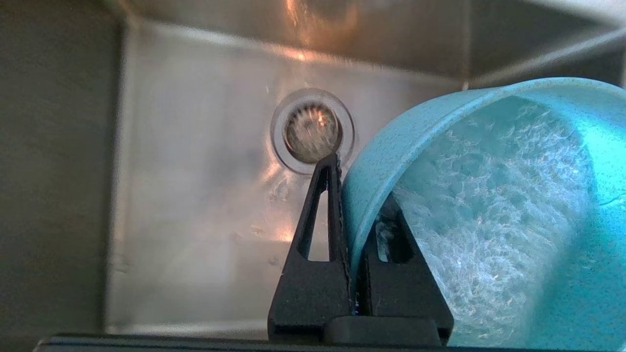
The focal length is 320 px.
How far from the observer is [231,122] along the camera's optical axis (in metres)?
0.416

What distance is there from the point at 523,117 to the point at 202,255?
38.4cm

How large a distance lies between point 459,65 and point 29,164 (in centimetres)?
48.1

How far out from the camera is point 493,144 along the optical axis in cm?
14.3

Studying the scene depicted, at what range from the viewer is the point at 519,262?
156 millimetres

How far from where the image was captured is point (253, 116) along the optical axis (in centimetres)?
42.4

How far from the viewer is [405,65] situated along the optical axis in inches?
17.77

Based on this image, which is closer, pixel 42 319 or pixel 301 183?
pixel 42 319

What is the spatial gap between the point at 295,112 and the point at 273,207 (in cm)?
13.4

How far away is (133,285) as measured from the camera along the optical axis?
1.259 feet

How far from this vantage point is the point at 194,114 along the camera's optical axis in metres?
0.401

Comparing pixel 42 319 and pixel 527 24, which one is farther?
pixel 527 24

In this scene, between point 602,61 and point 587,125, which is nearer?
point 587,125

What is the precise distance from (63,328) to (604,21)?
60.4 centimetres

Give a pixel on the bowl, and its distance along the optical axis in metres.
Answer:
(488, 219), 0.156 metres

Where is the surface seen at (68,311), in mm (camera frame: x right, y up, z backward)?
(-217, -115, -279)

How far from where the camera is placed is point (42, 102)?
22.6 centimetres

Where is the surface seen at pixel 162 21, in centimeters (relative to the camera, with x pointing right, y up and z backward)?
(-17.4, 18.4, -36.3)
